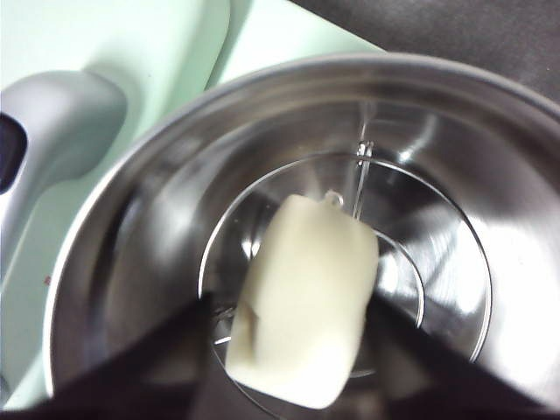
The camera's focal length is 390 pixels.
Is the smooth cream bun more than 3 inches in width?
no
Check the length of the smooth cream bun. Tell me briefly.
Around 2.3 inches, longest side.
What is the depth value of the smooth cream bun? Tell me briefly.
Roughly 4.3 inches from the viewpoint.
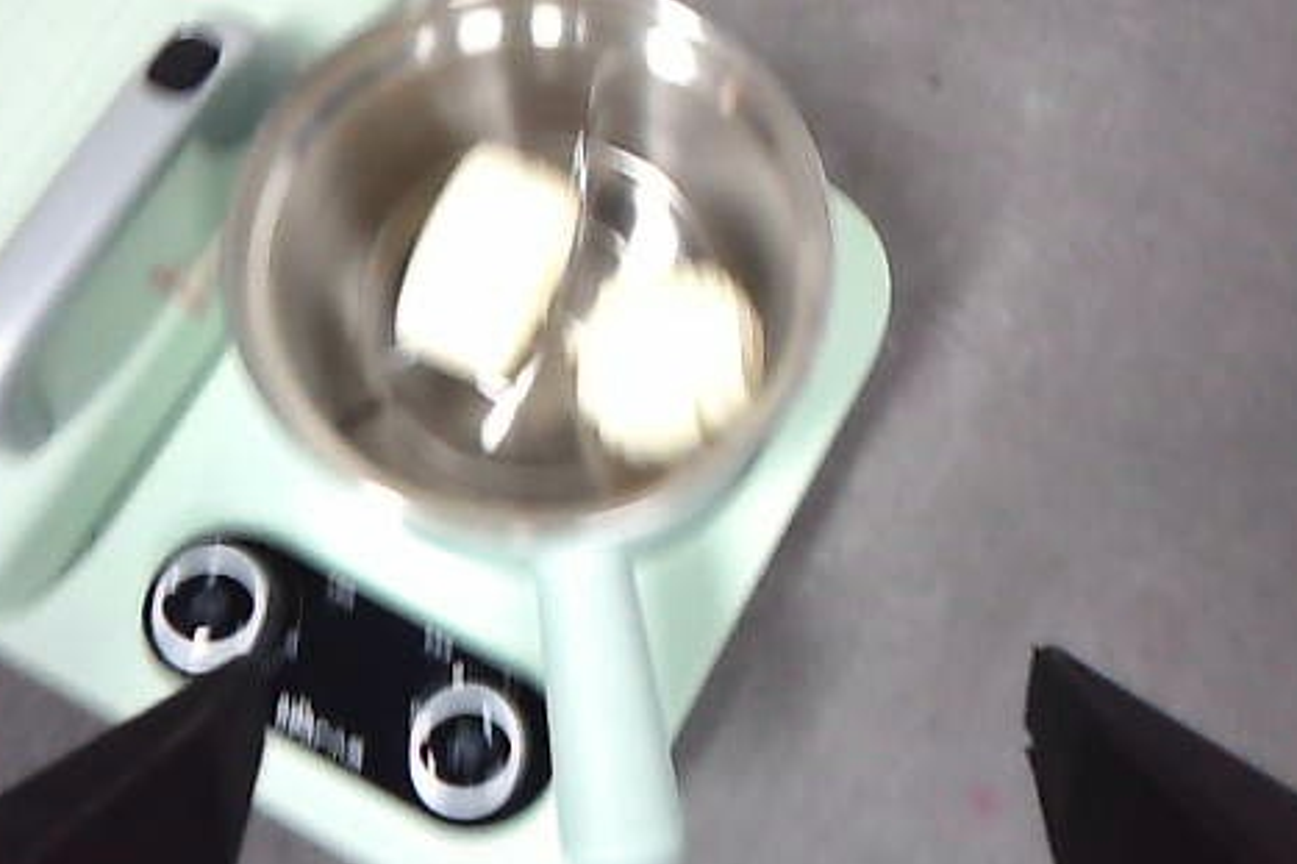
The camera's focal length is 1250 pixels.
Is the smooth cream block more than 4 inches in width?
no
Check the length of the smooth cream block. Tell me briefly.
Around 2.5 inches, longest side.
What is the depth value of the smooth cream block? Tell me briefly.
Roughly 13.0 inches from the viewpoint.
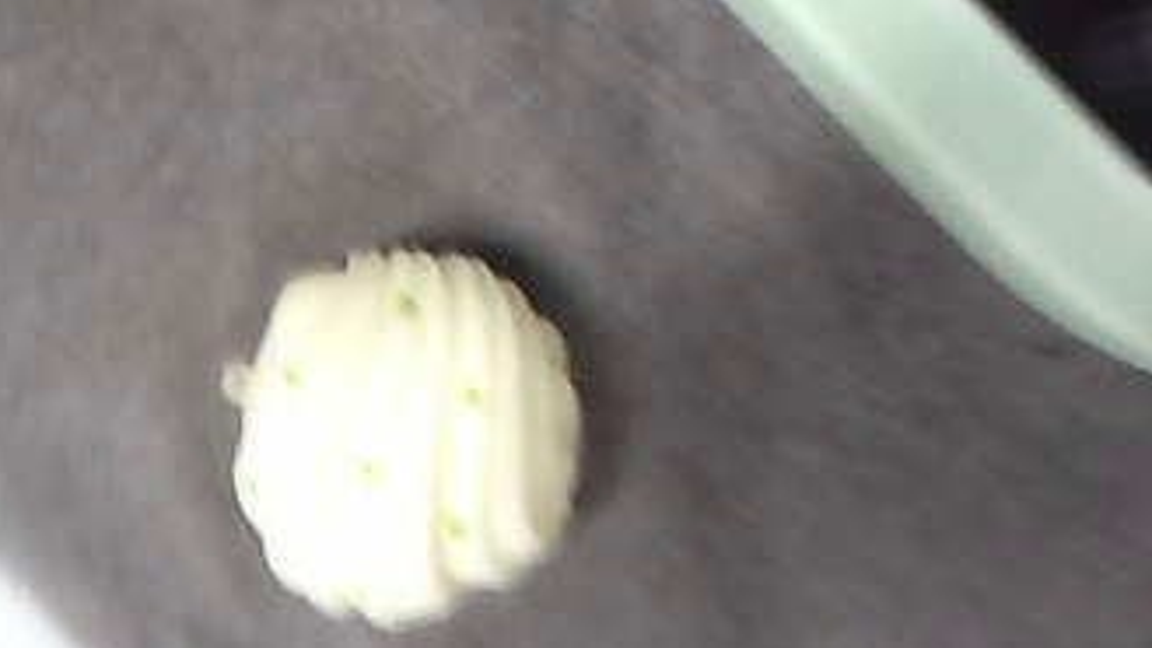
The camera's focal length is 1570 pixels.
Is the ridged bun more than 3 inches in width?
no
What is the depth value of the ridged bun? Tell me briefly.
Roughly 9.3 inches from the viewpoint.
